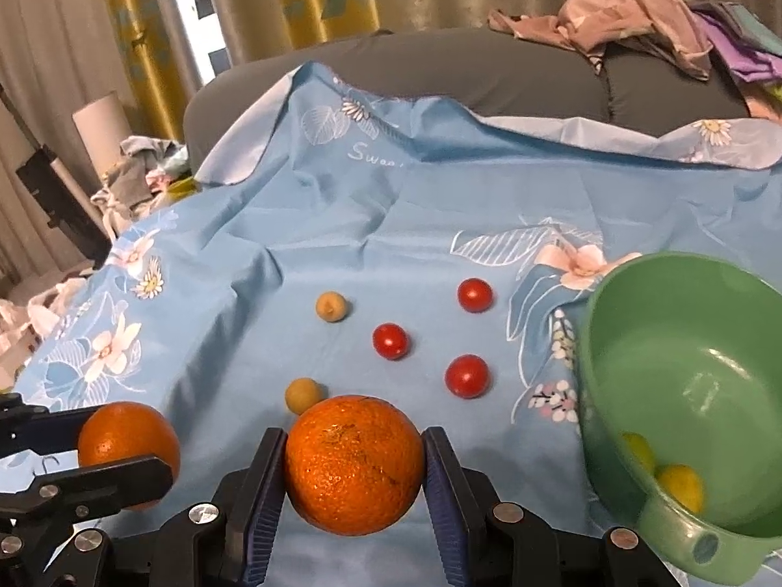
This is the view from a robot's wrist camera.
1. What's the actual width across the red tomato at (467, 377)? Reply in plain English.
I'd estimate 3.0 centimeters.
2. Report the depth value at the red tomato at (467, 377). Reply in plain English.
It's roughly 25.2 centimeters from the lens.
